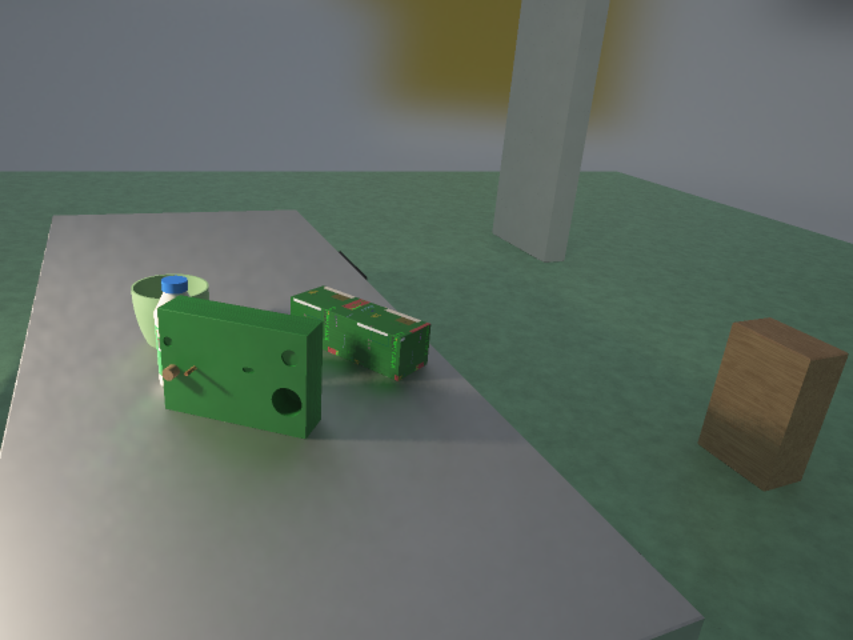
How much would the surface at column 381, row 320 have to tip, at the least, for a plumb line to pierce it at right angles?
0°.
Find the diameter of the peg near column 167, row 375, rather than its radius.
0.6 in.
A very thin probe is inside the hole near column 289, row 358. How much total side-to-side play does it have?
0.8 in.
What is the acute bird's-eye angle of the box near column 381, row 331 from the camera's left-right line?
35°.
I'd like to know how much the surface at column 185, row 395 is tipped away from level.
90°.
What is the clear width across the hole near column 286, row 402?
1.5 in.
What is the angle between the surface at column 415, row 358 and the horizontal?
90°.
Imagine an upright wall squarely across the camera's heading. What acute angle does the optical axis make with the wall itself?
67°.
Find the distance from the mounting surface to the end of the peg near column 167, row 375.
0.5 in.
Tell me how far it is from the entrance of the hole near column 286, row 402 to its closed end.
1.4 in.
